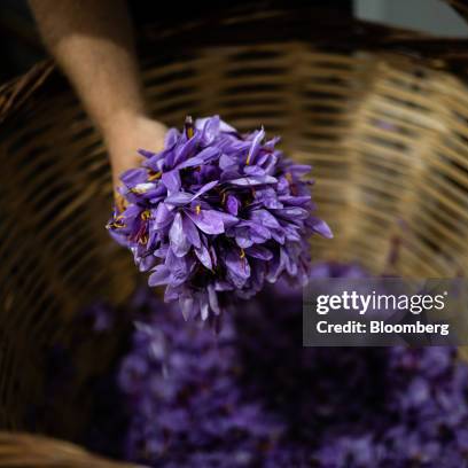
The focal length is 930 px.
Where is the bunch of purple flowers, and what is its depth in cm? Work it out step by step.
Position in the image: (216, 217)
Edges: (115, 212), (326, 224)
Apparent size = sqrt((326 - 115)**2 + (224 - 212)**2) = 211 px
Actual size ~ 16.4 cm
Depth = focal length * actual size / apparent size = 930 * 16.4 / 211 = 72.3 cm
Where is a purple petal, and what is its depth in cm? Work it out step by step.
Position in the image: (254, 180)
Edges: (229, 181), (275, 179)
Apparent size = sqrt((275 - 229)**2 + (181 - 179)**2) = 46 px
Actual size ~ 3.5 cm
Depth = focal length * actual size / apparent size = 930 * 3.5 / 46 = 70.8 cm
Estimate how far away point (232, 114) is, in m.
1.01
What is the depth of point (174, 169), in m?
0.71
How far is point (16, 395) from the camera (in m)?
0.90
